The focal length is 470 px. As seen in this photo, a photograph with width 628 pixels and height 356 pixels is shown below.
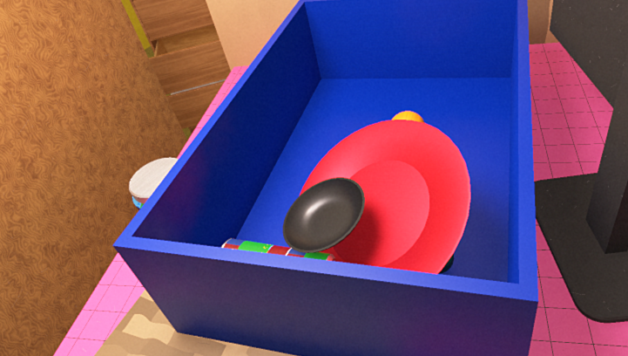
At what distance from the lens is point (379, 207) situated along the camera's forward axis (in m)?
0.582

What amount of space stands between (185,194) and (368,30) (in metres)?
0.496

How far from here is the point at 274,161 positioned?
80.5cm

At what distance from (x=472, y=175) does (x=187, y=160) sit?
405 millimetres

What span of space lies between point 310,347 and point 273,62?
1.504ft

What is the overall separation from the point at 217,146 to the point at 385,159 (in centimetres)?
22.4

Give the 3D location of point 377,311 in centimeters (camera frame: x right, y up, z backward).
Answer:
(5.7, -12.0, -42.8)

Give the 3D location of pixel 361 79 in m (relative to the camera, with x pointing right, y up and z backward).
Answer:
(0.095, 0.199, -0.956)

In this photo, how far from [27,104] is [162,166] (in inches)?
15.47

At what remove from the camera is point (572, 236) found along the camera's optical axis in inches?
22.61

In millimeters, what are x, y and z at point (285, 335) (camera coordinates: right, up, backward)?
(-31, -170, -519)

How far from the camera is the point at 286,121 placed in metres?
0.837

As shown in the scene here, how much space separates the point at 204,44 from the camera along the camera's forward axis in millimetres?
1708

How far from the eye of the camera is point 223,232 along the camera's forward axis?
66.5 cm

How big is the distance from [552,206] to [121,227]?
2.899ft

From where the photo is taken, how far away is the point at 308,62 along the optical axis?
3.016 ft

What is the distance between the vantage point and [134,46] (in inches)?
44.39

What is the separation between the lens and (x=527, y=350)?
400 mm
